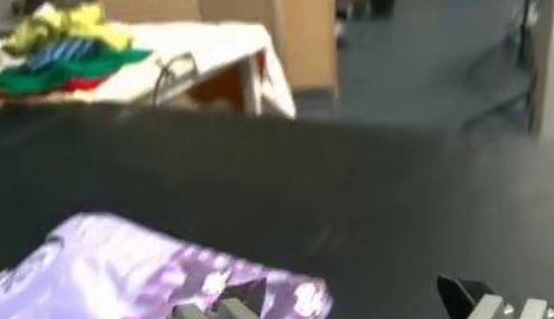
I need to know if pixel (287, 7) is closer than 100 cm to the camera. nope
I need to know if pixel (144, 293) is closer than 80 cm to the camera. yep
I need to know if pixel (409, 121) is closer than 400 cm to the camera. yep
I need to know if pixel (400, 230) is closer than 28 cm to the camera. nope
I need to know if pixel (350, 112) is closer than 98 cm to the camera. nope
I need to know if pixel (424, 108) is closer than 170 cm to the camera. nope
